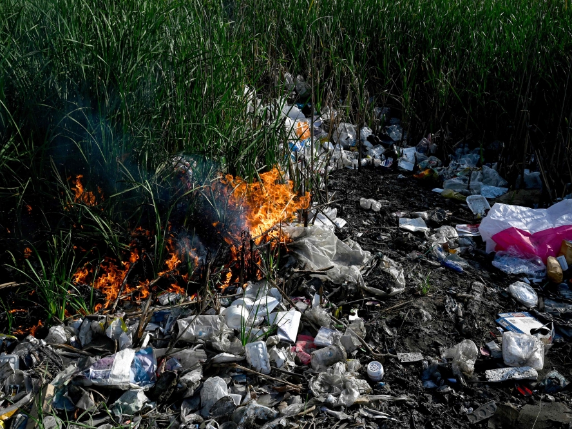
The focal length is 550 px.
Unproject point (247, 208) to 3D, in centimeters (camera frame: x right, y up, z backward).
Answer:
(-21, 3, -305)

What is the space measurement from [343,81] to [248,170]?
241 cm

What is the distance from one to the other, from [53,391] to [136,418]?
0.34 metres

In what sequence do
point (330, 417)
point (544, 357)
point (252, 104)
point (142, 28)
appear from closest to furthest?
point (330, 417) < point (544, 357) < point (142, 28) < point (252, 104)

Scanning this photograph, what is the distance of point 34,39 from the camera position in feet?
9.55

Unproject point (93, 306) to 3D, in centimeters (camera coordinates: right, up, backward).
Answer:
(-90, -43, -257)

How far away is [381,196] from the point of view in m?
4.18

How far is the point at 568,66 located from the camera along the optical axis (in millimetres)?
3929

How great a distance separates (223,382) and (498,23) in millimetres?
4240

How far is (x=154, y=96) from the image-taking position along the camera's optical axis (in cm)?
293

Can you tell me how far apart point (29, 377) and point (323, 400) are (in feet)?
3.75

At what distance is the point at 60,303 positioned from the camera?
8.34ft

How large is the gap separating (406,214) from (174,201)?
1821mm

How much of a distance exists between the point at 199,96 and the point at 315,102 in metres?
1.82

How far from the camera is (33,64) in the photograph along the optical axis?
278cm

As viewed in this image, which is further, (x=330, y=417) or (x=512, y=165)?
(x=512, y=165)

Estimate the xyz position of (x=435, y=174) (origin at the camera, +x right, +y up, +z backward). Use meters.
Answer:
(1.20, 0.32, -4.41)

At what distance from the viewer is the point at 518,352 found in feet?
7.98

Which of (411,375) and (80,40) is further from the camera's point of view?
(80,40)

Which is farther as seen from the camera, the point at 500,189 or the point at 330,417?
the point at 500,189

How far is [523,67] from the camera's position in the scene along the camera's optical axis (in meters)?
4.18

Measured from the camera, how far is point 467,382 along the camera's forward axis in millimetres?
2354

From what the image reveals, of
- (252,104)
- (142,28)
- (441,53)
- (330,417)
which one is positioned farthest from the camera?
(441,53)
